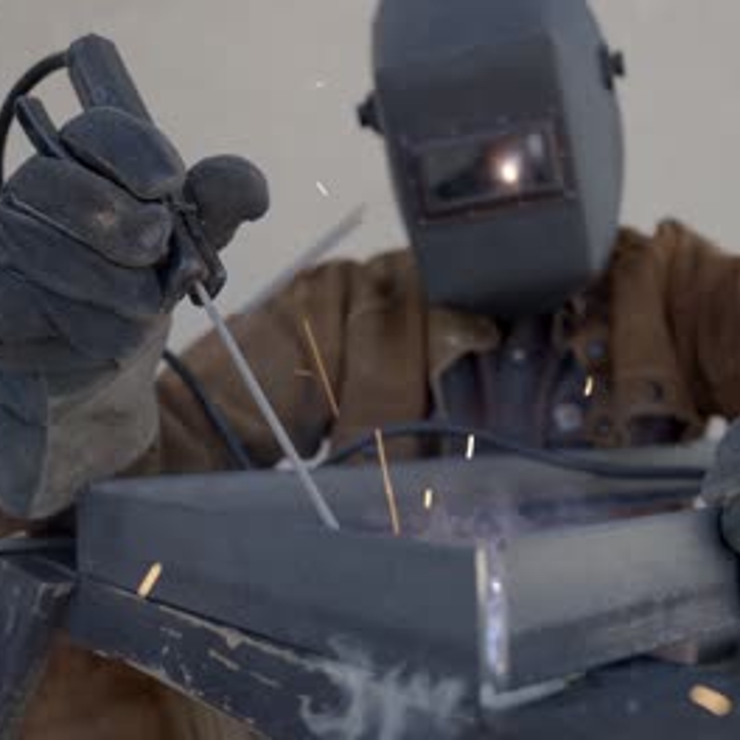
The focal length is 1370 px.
Operator: What's the spatial distance between the welding torch near x=186, y=236 and the welding glove holding torch near x=85, y=301? Measure in cm. Return JSON.
Robot: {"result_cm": 8.2}
